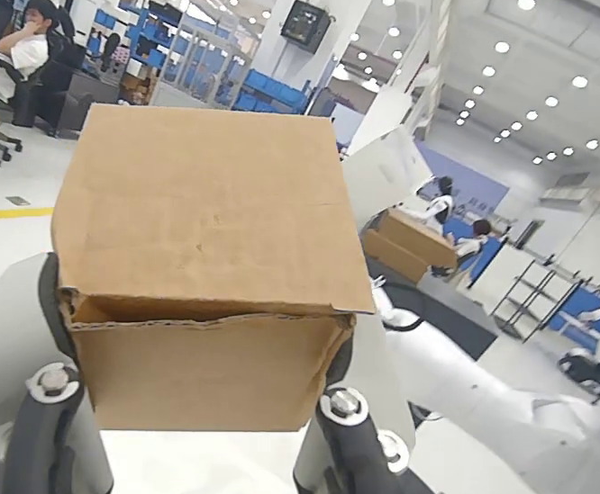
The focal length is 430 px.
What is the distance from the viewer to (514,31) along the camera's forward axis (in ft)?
26.809

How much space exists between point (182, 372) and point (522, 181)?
30.898ft

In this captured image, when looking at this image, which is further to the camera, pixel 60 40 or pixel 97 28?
pixel 97 28

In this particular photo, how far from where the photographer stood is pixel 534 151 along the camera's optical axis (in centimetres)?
858.3

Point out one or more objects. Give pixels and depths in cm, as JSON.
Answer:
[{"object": "carton", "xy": [209, 251], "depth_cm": 10.3}]

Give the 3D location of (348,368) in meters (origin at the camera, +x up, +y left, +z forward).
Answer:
(-0.027, -0.011, 0.099)

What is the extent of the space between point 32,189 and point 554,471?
319.5 centimetres

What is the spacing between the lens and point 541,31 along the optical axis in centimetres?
806.1

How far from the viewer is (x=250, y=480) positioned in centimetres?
59.6

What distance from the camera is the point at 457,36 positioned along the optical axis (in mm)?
8369

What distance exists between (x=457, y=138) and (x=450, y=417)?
8836 mm

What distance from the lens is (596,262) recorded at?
780.2 centimetres

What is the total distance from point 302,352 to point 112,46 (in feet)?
18.299

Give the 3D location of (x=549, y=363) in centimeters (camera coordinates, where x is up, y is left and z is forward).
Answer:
(-154.3, -324.9, 624.0)

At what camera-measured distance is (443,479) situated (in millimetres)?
2261

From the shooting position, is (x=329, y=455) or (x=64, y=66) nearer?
(x=329, y=455)

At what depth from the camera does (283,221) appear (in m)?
0.114

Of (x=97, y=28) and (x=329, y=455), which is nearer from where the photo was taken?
(x=329, y=455)
